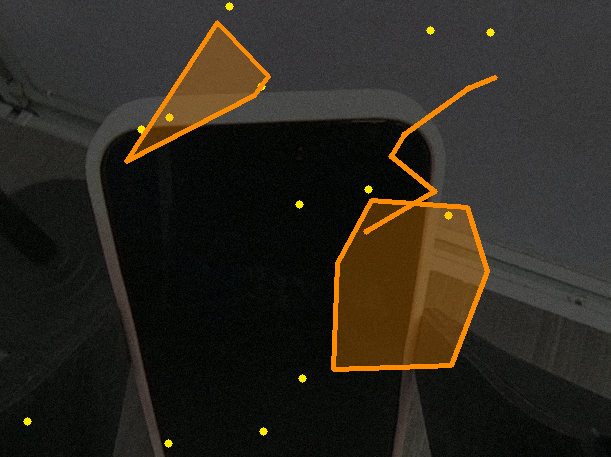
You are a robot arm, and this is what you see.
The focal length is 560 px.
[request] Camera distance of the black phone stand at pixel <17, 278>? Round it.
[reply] 30 centimetres.
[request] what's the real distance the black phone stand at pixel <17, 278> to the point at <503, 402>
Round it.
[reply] 29 centimetres.
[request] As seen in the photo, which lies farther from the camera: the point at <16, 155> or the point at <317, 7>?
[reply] The point at <16, 155>.
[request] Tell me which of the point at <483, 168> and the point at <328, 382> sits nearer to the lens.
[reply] The point at <328, 382>.
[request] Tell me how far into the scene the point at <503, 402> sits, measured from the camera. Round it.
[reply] 9 centimetres.
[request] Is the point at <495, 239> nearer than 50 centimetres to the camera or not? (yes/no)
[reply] Yes.
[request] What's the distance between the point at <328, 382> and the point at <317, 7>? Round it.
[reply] 20 centimetres.
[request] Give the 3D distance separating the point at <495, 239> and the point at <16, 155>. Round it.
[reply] 32 centimetres.
